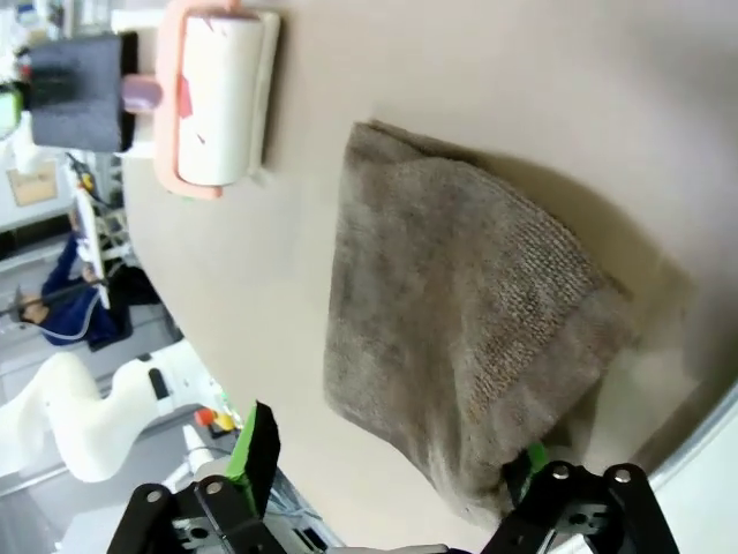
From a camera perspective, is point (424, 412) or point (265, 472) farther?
point (424, 412)

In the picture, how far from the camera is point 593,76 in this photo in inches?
4.57

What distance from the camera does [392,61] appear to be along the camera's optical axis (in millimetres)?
176

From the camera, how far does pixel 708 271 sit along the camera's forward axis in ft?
0.348

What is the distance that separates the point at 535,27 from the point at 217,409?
81.4 cm

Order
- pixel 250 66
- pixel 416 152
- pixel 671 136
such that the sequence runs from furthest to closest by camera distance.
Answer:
pixel 250 66
pixel 416 152
pixel 671 136

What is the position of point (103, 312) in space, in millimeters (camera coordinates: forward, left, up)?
(2003, 1463, -148)

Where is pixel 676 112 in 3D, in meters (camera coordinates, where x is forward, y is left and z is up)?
(0.100, -0.097, 0.055)

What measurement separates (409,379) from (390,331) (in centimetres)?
2.4

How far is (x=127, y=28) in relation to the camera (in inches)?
8.04

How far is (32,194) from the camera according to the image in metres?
2.143

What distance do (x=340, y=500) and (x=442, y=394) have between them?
238mm

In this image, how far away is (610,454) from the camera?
14.9 cm

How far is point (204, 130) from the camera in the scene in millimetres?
225

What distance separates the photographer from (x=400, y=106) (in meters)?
0.181

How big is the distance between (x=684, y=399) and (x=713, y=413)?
0.045 ft

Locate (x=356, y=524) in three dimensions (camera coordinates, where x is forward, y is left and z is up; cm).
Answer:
(34.4, 1.1, -21.9)

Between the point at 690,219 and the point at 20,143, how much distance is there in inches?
82.28

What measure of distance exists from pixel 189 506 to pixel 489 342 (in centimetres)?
10.9

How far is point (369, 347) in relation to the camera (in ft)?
0.703

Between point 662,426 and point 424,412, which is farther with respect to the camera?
point 424,412

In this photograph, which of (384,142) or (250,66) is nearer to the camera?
(384,142)

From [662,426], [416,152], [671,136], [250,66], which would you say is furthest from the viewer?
[250,66]
